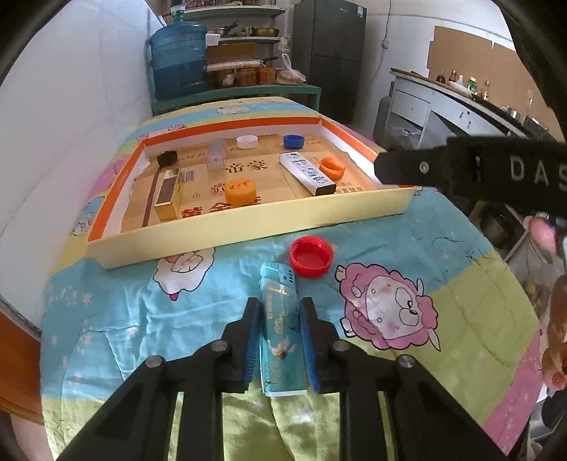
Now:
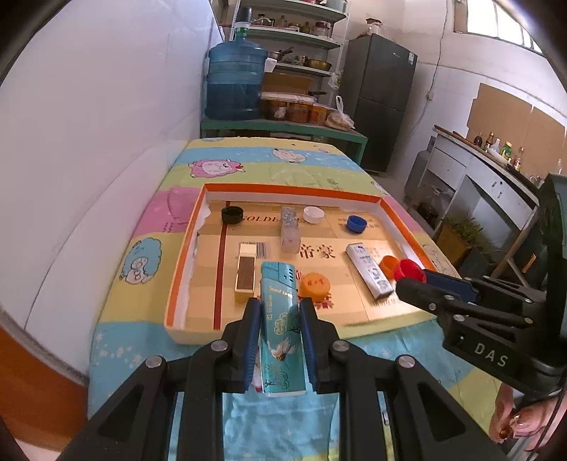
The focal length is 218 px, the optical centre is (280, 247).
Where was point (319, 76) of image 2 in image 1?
[269, 43]
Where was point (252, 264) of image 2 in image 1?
[173, 182]
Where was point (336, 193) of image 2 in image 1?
[270, 120]
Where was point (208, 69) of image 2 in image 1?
[151, 56]
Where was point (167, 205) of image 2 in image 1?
[113, 170]
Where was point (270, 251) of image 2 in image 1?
[198, 175]
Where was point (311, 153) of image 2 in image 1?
[257, 104]
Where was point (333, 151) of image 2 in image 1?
[280, 100]
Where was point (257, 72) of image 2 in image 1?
[198, 47]
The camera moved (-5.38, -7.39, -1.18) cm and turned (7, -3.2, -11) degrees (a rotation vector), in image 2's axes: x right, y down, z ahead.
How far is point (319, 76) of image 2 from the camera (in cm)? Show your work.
Match in image 1: (269, 43)
Lens distortion: too large to triangulate
Depth by eye ≈ 164.0 cm
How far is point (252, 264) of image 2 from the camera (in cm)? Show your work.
Match in image 1: (173, 182)
Lens distortion: too large to triangulate
Depth by eye ≈ 21.1 cm
